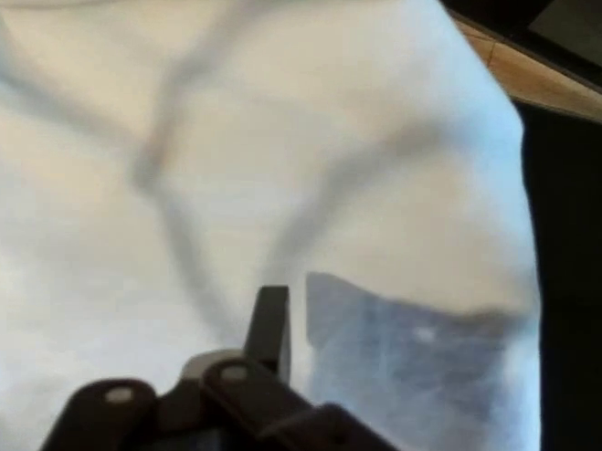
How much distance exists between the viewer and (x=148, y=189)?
0.602 ft

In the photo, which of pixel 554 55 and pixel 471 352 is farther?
pixel 554 55

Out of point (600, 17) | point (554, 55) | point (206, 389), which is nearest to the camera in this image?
point (206, 389)

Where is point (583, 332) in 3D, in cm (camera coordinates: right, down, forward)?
(7.6, 2.9, 17.6)

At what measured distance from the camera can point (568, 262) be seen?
175mm

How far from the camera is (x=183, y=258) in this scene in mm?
183

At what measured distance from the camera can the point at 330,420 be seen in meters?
0.10

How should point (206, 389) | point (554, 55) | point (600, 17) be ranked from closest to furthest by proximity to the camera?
point (206, 389) → point (600, 17) → point (554, 55)

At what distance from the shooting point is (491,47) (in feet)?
2.92

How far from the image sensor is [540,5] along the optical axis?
2.680 ft

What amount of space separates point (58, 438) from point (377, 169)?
102 millimetres

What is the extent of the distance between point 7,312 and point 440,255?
12.0cm

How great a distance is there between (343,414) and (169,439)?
1.27 inches

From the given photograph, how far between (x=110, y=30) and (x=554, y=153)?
0.398ft

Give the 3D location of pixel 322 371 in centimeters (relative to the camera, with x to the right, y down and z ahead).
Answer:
(0.6, 3.8, 17.6)

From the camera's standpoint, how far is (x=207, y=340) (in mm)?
184

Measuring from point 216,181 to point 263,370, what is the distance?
7.3 centimetres

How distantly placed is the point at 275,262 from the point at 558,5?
1.912 ft

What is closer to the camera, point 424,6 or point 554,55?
point 424,6

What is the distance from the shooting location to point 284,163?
0.584 feet

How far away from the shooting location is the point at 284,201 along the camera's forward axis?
0.586ft

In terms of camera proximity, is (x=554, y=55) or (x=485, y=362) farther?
(x=554, y=55)

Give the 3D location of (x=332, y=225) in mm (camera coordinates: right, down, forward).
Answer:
(9, 0, 177)
